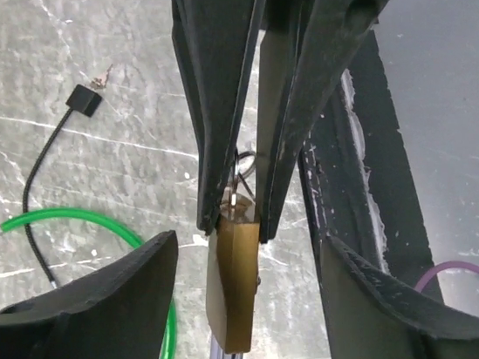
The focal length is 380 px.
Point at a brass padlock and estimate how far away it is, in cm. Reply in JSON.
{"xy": [234, 239], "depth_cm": 11.7}
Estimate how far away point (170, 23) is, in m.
0.508
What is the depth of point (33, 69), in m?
0.508
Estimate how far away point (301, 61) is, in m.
0.093
